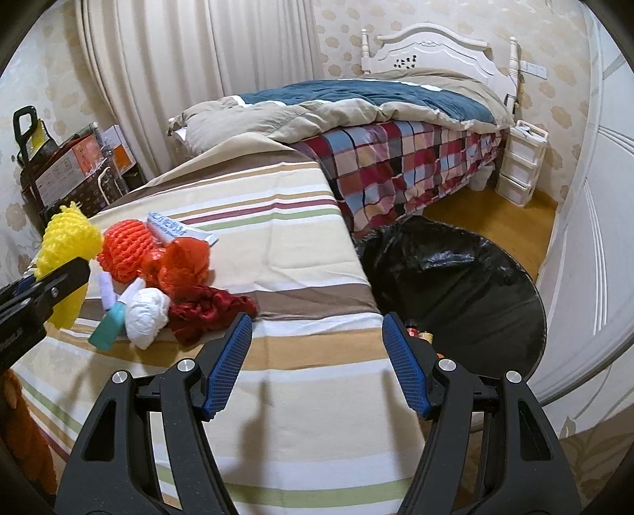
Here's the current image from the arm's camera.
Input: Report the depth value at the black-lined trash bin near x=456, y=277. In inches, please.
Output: 12.8 inches
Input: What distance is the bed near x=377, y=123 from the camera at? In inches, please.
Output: 23.2 inches
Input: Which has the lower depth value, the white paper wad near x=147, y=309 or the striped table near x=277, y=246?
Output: the white paper wad
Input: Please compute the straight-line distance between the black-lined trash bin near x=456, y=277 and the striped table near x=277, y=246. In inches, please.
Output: 10.6 inches
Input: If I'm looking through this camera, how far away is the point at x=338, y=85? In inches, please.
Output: 48.8 inches
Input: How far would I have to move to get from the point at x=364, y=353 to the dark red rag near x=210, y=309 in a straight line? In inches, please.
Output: 4.1 inches
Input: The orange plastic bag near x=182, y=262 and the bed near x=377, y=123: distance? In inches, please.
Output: 24.5 inches
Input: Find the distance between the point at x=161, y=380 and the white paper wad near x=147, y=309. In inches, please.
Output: 3.5 inches
